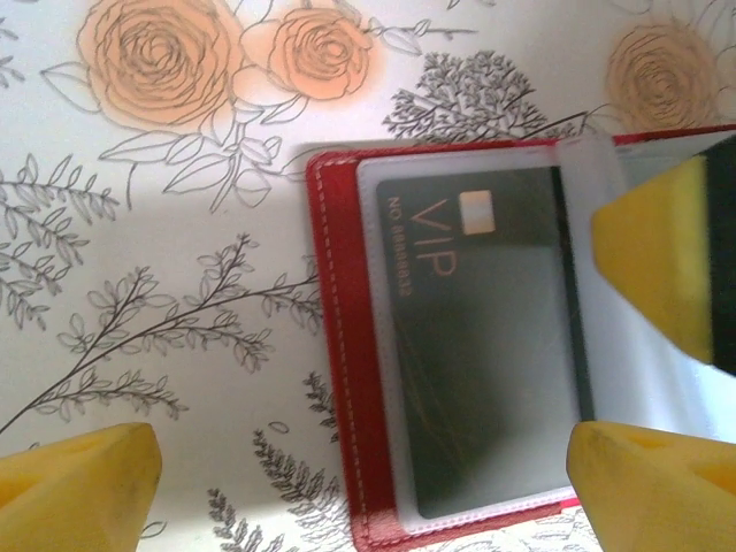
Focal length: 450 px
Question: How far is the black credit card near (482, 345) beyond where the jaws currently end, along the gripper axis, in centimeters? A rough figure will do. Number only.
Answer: 3

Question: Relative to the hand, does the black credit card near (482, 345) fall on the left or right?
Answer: right

